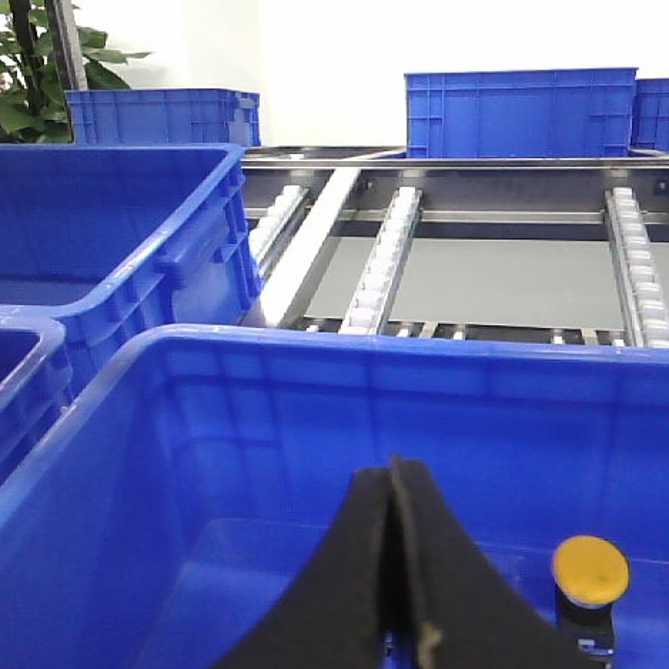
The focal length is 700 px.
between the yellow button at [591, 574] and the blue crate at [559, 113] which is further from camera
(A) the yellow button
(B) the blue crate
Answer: B
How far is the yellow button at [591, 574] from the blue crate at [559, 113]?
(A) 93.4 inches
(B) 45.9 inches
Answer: B
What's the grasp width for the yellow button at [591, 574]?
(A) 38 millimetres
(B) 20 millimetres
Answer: A
